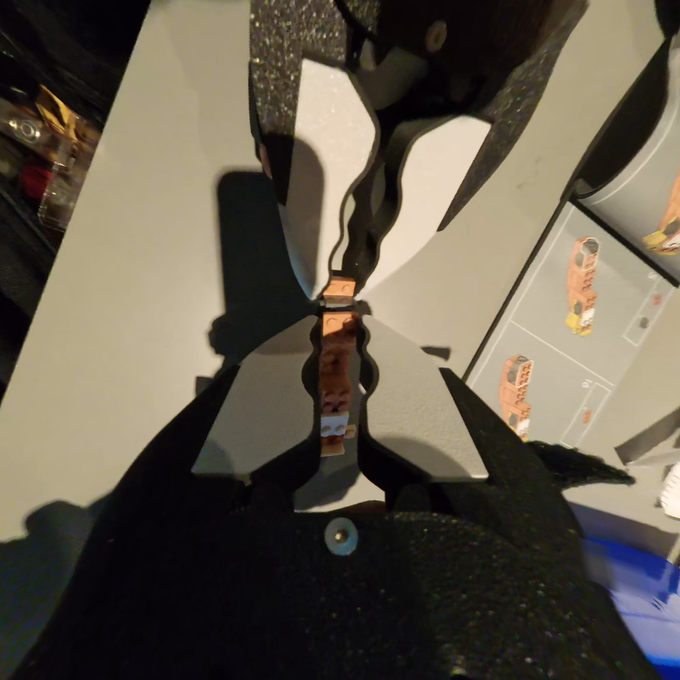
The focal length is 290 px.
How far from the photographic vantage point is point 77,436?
165mm

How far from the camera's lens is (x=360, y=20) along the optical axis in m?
0.07

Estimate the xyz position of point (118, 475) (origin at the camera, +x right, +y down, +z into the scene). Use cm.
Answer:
(-13.4, 8.2, 17.3)

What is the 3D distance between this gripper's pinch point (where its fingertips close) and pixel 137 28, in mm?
179

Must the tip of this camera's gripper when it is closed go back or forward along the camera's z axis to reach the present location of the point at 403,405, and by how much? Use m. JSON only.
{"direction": "back", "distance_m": 0.063}

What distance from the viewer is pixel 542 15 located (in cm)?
7.9

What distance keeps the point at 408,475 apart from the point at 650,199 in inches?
9.07

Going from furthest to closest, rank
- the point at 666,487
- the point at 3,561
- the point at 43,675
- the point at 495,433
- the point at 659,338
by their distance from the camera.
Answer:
1. the point at 666,487
2. the point at 659,338
3. the point at 3,561
4. the point at 495,433
5. the point at 43,675

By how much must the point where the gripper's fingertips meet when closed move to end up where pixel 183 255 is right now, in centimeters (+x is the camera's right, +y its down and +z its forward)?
(-8.8, -3.8, 1.6)

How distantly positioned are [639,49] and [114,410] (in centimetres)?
40.3

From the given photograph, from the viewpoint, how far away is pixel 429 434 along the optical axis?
7.3 centimetres

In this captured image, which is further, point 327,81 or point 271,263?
point 271,263

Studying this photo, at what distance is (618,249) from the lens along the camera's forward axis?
0.676 ft

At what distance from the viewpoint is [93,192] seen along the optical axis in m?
0.15

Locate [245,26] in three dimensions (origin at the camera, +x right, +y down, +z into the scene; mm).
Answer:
(-49, -162, 147)

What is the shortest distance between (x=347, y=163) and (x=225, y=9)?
0.13 m

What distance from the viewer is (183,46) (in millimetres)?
144

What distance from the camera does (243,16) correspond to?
0.15 metres

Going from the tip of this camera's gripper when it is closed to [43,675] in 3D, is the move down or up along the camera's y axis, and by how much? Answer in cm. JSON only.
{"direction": "down", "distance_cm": 5.5}

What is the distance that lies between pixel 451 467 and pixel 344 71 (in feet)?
0.36

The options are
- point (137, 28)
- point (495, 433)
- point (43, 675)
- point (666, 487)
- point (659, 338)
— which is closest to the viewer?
point (43, 675)

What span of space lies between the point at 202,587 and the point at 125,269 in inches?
6.54

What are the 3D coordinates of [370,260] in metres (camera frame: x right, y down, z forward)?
(0.015, -0.038, 0.137)

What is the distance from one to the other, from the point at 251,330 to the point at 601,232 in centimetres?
25.0

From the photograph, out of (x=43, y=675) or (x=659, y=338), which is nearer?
(x=43, y=675)

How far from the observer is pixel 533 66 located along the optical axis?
90mm

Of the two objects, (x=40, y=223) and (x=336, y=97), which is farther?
(x=40, y=223)
